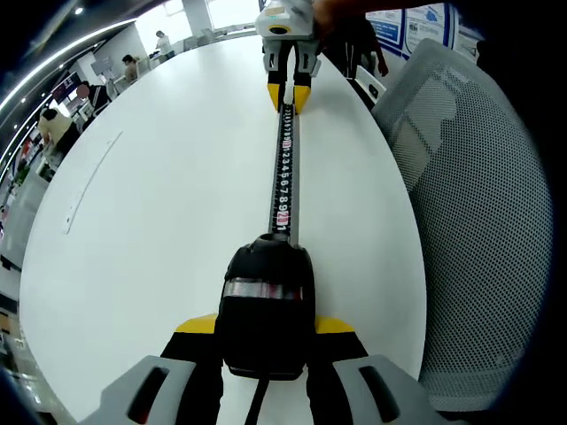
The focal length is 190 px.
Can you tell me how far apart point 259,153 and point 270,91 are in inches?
4.88

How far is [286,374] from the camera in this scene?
0.233ft

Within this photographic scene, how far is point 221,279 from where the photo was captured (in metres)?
0.163

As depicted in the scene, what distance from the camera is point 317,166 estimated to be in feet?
0.674

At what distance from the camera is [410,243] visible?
0.154 meters

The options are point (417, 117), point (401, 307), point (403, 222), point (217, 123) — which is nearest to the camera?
point (401, 307)

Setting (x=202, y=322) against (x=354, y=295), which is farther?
(x=354, y=295)

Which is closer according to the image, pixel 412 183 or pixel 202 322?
pixel 202 322

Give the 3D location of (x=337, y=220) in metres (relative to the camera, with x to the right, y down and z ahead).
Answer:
(0.062, -0.003, 0.175)

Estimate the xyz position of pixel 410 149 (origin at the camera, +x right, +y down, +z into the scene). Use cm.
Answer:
(20.6, -11.3, 21.0)

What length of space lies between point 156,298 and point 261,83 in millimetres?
441

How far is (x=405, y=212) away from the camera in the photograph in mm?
169

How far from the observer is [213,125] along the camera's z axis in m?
0.272

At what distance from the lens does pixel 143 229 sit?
19.9 cm

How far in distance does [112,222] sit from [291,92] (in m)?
0.392

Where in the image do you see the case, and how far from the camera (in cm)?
(266, 301), 7.8 cm

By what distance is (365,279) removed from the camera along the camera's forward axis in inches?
5.81

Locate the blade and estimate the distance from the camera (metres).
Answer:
[283,168], 0.207 metres

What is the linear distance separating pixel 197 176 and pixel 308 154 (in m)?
0.143
